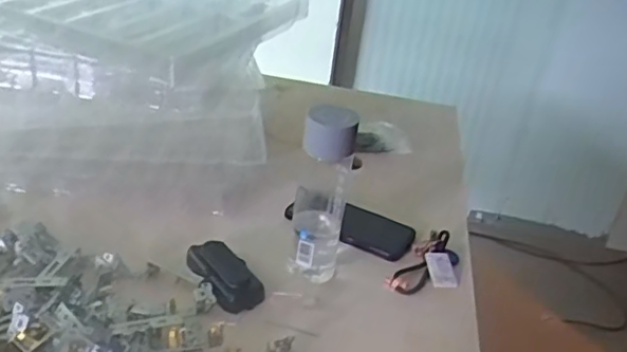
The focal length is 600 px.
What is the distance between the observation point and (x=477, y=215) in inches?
98.47

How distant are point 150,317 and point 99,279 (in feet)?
0.306

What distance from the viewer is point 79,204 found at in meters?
0.759

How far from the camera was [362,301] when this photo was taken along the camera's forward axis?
68.2 centimetres

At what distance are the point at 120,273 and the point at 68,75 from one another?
0.804 ft

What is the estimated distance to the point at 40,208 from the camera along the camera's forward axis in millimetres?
766

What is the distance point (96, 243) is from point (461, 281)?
0.463 metres

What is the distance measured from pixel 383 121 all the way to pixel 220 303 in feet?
1.889

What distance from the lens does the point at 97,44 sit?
680mm

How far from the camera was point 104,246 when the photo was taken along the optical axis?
0.771 m

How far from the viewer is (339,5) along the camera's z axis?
72.99 inches

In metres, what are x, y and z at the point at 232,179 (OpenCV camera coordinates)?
(-0.109, 0.004, 0.805)

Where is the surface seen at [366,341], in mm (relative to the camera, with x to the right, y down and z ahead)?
(55, 173, 625)

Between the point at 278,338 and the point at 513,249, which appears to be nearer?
the point at 278,338

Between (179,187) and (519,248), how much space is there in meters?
1.947

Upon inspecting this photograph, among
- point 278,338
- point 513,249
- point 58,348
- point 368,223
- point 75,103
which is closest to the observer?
point 58,348

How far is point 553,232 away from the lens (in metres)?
2.441

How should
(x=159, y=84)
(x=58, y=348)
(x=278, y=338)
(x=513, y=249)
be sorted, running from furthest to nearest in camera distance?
(x=513, y=249)
(x=159, y=84)
(x=278, y=338)
(x=58, y=348)

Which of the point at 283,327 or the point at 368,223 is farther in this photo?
the point at 368,223

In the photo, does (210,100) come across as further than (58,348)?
Yes

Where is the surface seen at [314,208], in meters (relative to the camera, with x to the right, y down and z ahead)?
(0.001, 0.039, 0.713)

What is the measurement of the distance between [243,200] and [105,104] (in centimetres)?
21.7

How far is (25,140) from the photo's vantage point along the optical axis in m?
0.758
